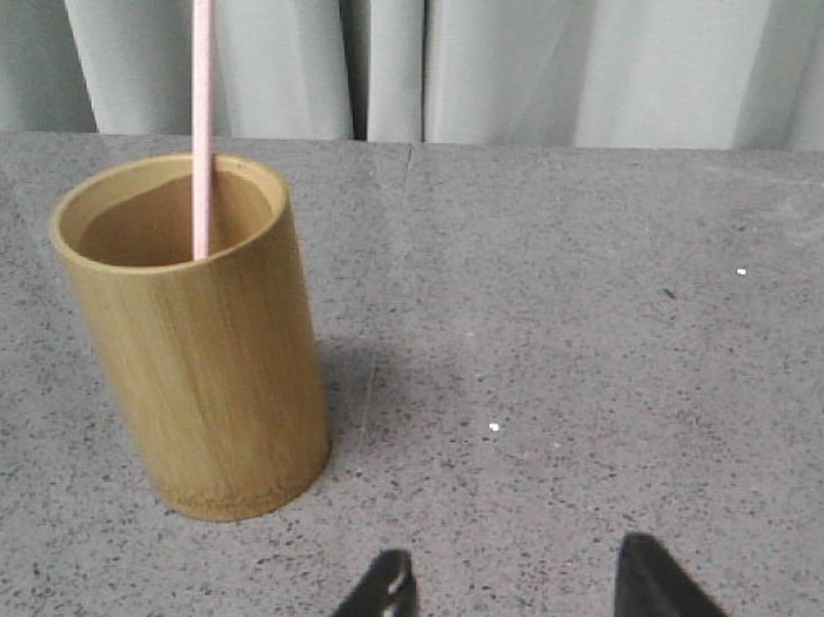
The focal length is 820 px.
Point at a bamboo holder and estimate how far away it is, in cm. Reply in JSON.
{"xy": [203, 341], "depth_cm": 28.2}
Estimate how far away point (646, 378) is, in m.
0.427
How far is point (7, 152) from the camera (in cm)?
58.1
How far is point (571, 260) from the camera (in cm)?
50.9
